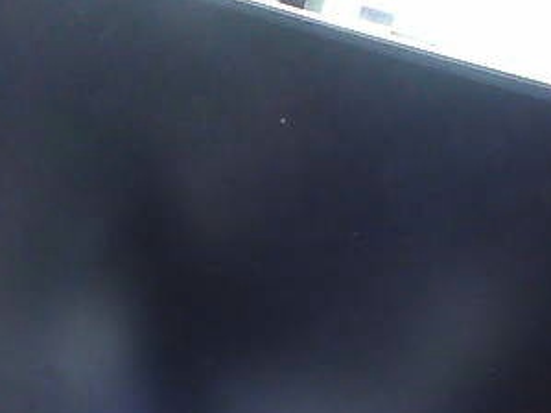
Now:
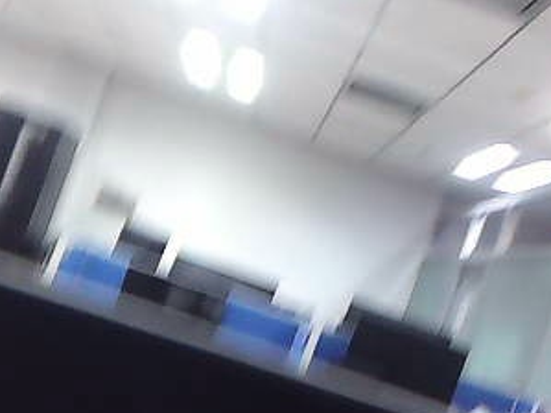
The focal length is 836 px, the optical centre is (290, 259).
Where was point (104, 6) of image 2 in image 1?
out of view
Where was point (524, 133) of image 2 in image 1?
out of view
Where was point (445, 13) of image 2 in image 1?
out of view
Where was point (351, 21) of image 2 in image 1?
out of view
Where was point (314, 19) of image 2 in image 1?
out of view
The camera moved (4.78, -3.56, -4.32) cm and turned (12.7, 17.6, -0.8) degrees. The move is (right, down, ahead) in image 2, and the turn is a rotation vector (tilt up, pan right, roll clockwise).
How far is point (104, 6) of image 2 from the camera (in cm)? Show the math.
Same point in image 1: out of view, so can't triangulate
Estimated depth ≈ 457.0 cm
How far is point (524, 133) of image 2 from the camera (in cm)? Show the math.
Same point in image 1: out of view, so can't triangulate
Estimated depth ≈ 440.5 cm
